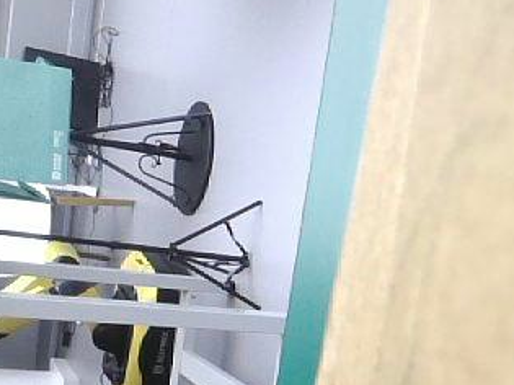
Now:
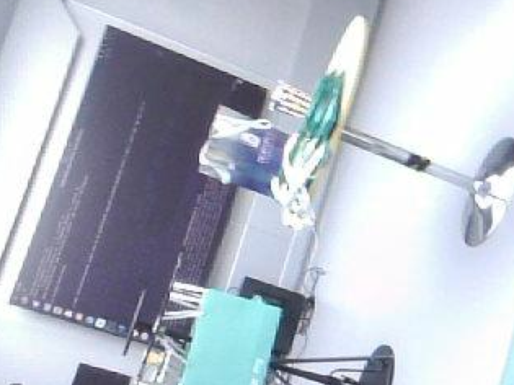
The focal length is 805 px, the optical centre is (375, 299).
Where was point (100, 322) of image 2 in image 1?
out of view
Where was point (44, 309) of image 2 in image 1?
out of view
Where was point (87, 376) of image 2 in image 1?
out of view
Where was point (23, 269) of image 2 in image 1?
out of view
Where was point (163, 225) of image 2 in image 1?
out of view
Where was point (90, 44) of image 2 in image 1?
out of view
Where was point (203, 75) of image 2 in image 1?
out of view
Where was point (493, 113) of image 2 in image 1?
out of view
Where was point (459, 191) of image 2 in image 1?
out of view
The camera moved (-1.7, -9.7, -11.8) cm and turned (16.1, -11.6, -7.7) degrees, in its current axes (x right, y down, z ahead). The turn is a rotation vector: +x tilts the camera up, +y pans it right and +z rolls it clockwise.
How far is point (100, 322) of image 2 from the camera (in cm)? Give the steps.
Match in image 1: out of view, so can't triangulate
Estimated depth ≈ 471.6 cm
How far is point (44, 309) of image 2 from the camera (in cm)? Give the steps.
Match in image 1: out of view, so can't triangulate
Estimated depth ≈ 467.0 cm
